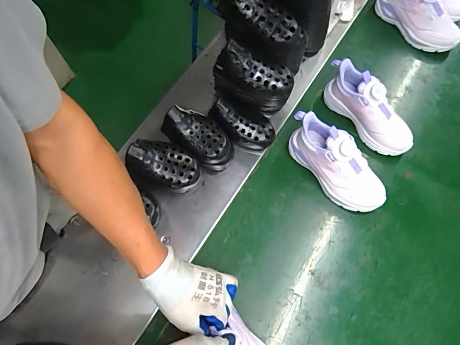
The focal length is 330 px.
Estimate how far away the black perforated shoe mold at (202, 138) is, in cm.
59.3
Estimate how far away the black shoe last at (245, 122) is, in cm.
62.4
